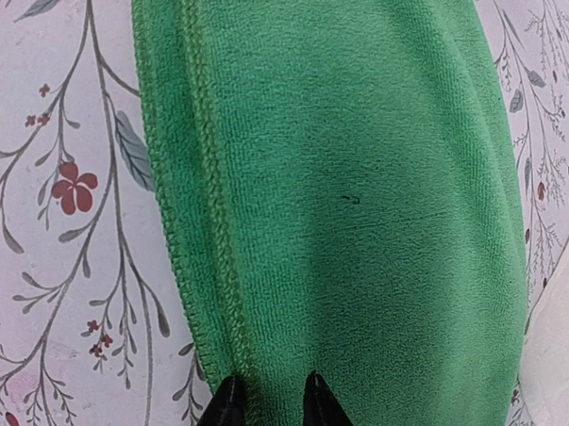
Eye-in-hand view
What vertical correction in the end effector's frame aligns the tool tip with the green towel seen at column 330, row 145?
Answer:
up: 68 mm
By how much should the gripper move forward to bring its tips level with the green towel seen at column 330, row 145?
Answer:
36 mm
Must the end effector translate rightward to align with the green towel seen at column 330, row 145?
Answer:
yes
